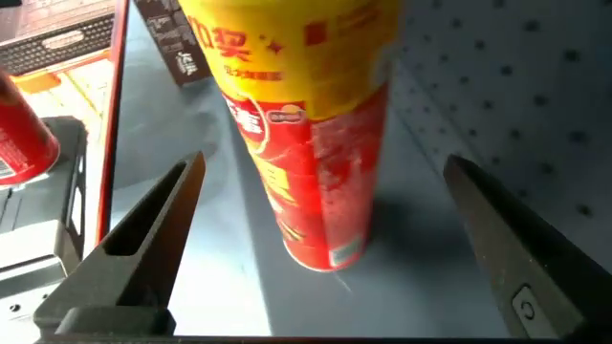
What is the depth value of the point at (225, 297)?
around 24.7 cm
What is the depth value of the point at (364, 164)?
around 13.8 cm
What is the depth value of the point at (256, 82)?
around 9.4 cm
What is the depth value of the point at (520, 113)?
around 17.8 cm
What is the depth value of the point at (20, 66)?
around 64.5 cm
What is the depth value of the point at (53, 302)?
around 6.5 cm
